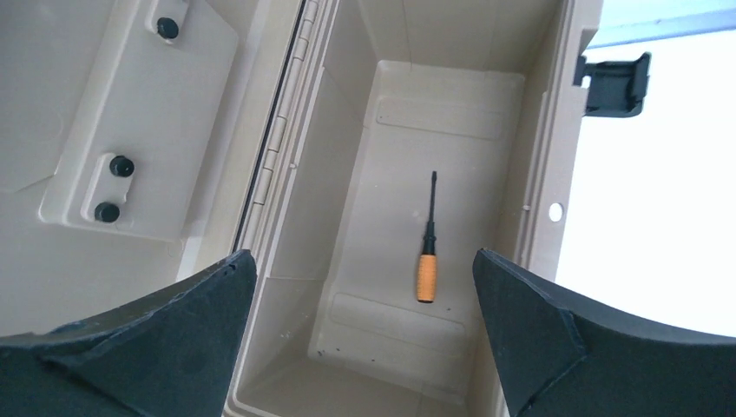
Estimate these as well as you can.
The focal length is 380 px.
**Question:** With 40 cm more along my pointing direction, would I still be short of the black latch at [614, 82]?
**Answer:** no

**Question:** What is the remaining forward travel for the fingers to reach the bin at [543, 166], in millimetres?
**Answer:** Around 130 mm to go.

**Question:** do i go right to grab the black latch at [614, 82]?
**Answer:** yes

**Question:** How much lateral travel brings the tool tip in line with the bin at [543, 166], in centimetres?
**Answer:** Best guess: 13.7 cm to the right.

